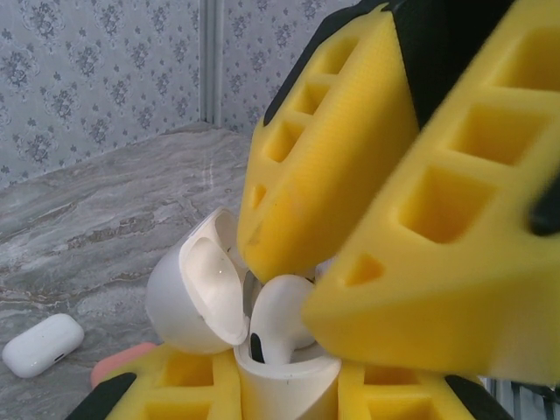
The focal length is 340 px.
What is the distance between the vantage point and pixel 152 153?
0.694 m

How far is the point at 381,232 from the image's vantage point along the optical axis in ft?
0.166

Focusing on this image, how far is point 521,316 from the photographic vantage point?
4.1 cm

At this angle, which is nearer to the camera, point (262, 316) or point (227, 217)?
point (262, 316)

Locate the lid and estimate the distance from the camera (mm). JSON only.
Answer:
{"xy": [197, 293], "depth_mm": 58}

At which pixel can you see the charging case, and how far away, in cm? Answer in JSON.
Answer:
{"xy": [289, 381], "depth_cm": 5.8}

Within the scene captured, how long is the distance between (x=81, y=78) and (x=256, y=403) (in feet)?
2.312

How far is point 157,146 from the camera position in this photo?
0.724 meters

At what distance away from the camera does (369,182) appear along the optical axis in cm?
8.5

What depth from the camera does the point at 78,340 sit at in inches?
12.81

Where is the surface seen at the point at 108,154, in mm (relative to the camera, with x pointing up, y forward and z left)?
(110, 670, 344)

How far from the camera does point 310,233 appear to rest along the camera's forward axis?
7.9 cm

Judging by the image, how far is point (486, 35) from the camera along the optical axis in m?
0.081

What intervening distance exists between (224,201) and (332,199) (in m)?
0.512

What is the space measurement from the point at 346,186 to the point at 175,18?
813 mm

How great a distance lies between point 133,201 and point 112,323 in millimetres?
237

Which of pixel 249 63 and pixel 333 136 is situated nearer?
pixel 333 136

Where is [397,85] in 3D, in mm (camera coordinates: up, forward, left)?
(29, 80, -27)

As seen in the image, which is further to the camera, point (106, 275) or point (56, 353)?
point (106, 275)
